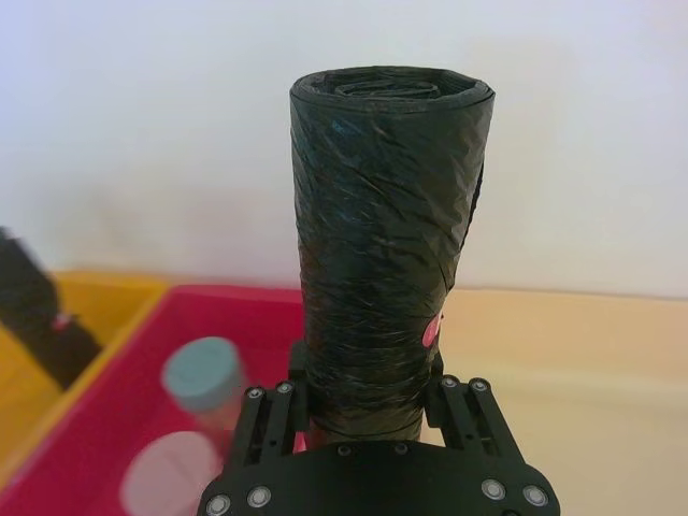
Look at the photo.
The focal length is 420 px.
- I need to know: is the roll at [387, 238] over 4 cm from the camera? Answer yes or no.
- yes
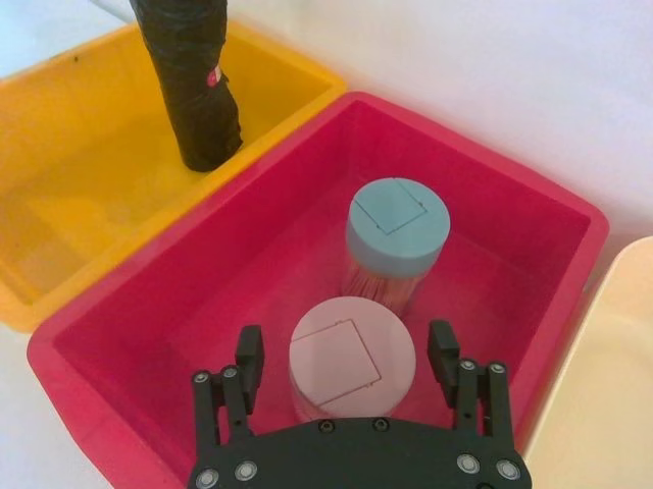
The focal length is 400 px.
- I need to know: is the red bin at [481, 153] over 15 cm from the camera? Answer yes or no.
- yes
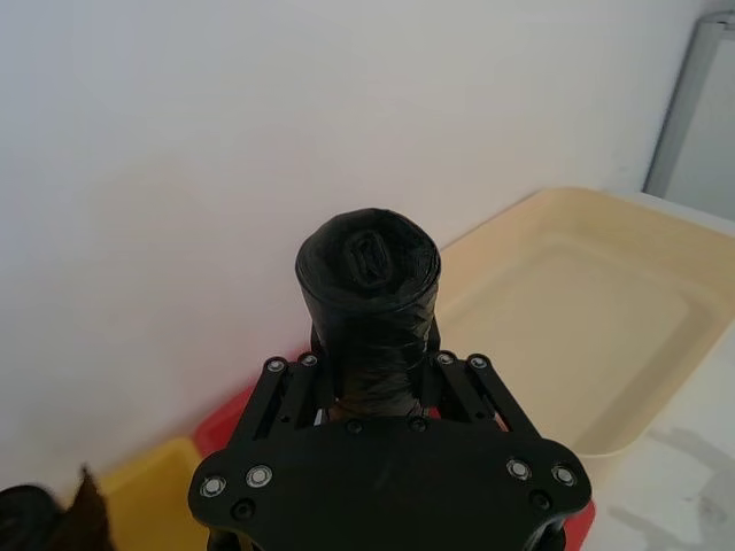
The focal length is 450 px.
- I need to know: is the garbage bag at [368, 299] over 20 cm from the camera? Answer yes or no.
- no
